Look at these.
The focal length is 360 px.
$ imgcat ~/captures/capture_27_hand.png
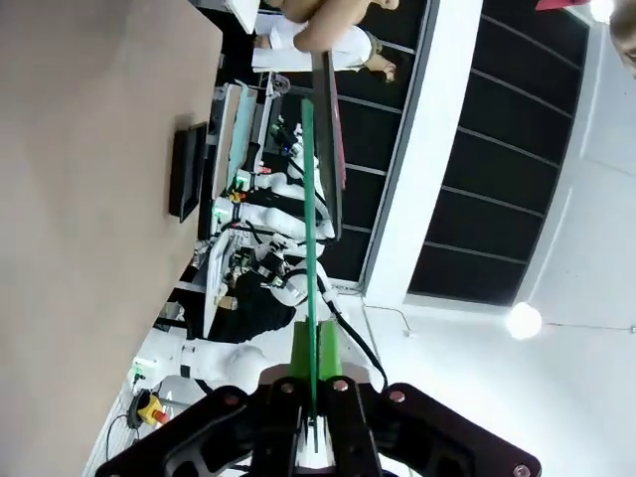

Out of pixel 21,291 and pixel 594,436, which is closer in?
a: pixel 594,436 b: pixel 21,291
b
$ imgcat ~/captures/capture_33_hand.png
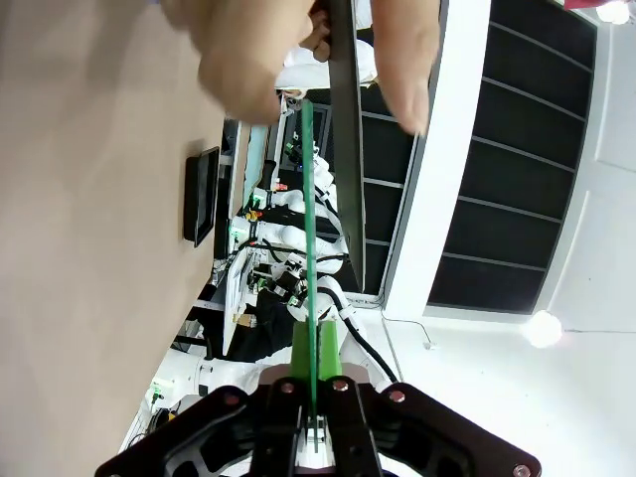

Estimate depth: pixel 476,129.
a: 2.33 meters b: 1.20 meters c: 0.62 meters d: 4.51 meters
d
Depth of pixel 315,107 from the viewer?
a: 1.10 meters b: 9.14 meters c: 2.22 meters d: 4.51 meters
d
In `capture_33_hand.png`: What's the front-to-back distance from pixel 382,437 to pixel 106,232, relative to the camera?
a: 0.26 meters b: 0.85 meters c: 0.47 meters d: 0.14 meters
a
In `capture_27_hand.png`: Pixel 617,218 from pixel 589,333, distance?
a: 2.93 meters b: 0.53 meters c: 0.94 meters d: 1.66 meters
d
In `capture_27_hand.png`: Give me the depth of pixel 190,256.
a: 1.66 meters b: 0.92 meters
b
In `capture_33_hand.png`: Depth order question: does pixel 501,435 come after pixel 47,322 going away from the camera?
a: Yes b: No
a
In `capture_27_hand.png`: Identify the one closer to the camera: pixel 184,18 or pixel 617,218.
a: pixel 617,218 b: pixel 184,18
b
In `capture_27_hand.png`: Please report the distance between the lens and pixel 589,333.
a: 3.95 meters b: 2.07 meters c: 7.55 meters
a
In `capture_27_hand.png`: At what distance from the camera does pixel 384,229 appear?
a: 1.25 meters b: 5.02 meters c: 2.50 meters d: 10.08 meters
b
